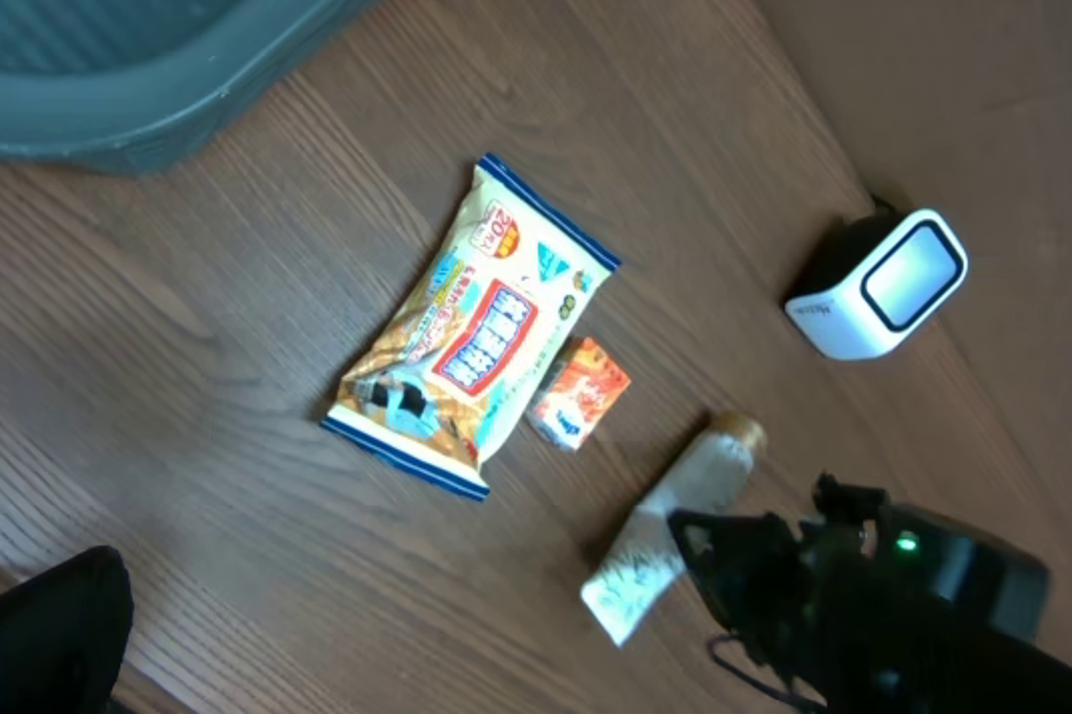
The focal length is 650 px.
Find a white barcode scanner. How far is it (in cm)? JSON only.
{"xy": [884, 273], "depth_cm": 55.0}
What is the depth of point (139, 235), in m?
0.404
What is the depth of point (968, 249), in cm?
61.5
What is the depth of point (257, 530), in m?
0.437
